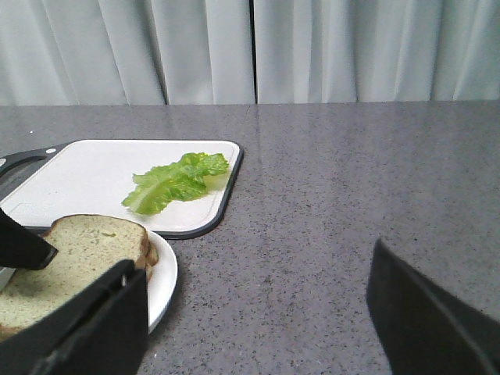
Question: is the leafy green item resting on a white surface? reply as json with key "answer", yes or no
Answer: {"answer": "yes"}

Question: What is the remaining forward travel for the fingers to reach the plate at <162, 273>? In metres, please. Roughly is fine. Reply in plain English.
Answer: The fingertips would draw level with the plate at <162, 273> after a forward move of 0.22 m.

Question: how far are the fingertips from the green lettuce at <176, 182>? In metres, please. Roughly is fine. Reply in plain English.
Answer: The gap between the jaw tips and the green lettuce at <176, 182> is about 0.41 m.

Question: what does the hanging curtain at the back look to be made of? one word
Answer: fabric

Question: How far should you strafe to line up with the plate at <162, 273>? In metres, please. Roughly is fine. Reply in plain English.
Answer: The TCP must translate sideways to align with the plate at <162, 273>, by 0.09 m left.

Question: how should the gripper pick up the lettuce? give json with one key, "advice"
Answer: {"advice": "Close gently on a thick part of the leaf and lift slowly so it doesn't tear or crush."}

